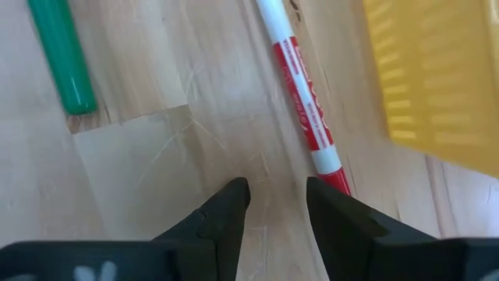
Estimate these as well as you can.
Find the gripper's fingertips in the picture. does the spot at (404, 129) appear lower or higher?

higher

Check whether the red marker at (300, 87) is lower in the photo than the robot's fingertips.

no

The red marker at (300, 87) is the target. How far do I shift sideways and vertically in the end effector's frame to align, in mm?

right 11mm; up 40mm

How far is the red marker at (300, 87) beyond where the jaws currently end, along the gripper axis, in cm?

1.1cm

